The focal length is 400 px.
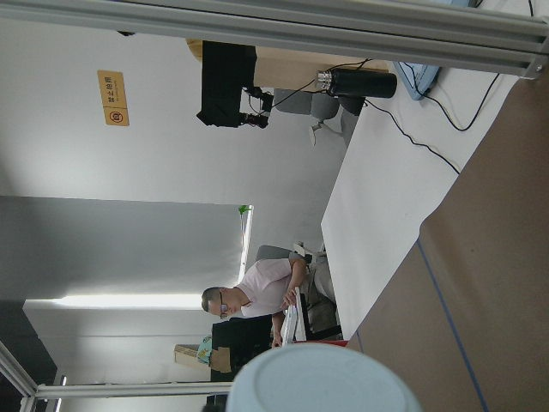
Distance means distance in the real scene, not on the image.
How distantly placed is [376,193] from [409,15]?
83.4 centimetres

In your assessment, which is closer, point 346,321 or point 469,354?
point 469,354

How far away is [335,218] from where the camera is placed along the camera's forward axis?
1.595 meters

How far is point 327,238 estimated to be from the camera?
170.1cm

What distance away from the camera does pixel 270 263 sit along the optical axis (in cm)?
255.4

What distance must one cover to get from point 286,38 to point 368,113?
929 millimetres

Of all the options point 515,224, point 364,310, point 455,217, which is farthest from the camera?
point 364,310

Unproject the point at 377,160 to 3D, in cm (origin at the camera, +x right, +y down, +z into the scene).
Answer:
(31.5, -13.6, 123.1)

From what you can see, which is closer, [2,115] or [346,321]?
[346,321]

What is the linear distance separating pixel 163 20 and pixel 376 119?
0.948 meters

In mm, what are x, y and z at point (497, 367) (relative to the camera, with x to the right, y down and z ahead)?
(310, 227, 551)

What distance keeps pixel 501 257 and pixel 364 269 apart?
755 mm

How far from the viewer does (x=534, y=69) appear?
48.1 centimetres

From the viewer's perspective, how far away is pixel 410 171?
1023 millimetres

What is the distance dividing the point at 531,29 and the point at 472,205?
0.264 m

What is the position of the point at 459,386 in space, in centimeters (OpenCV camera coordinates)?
(29.5, 29.2, 63.4)

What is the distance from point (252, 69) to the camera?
1135 millimetres

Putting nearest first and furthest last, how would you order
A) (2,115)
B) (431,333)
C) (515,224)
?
1. (515,224)
2. (431,333)
3. (2,115)

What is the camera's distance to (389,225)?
44.37 inches

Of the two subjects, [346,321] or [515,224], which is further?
[346,321]

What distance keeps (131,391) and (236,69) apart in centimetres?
103.4

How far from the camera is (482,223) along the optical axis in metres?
0.595

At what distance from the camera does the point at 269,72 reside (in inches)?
45.12
